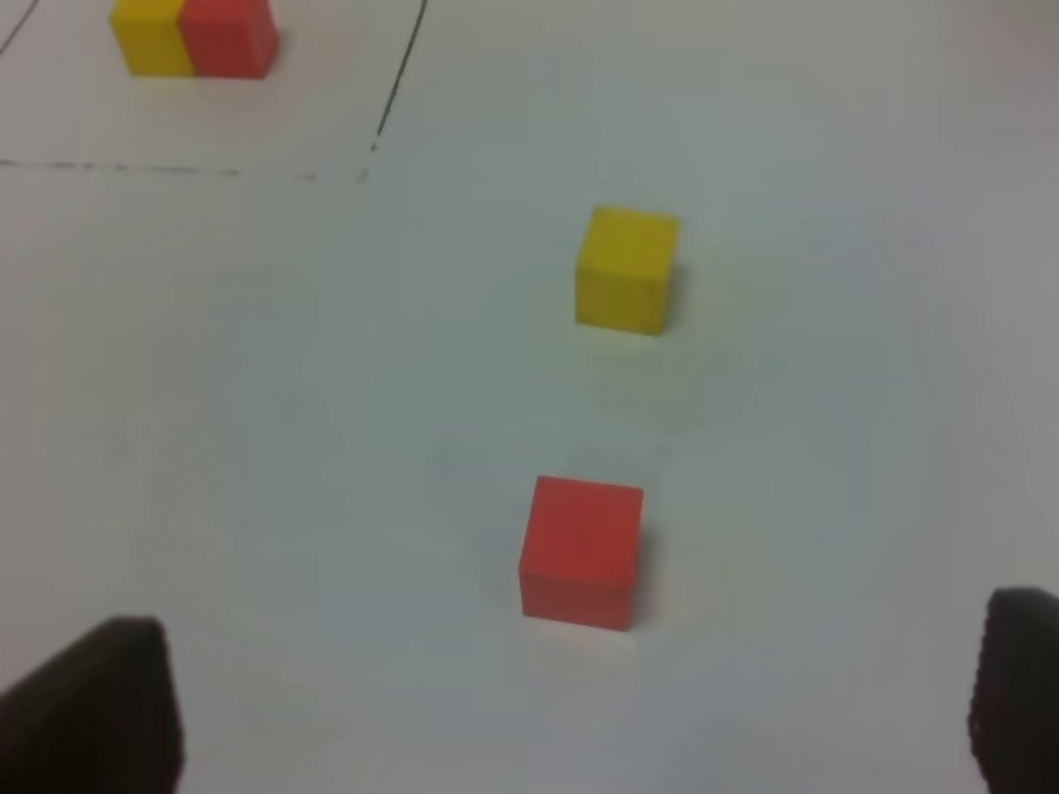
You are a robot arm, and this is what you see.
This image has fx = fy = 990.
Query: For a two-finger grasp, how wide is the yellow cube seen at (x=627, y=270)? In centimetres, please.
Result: Around 4.3 centimetres across.
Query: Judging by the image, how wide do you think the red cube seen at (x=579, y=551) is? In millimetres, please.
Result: It's about 41 millimetres across.
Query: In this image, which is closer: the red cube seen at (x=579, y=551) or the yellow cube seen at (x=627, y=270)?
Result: The red cube, I think.
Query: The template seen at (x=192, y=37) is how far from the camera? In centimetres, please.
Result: Maybe 57.2 centimetres.
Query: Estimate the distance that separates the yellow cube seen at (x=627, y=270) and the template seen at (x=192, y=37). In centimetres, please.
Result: Approximately 30.8 centimetres.
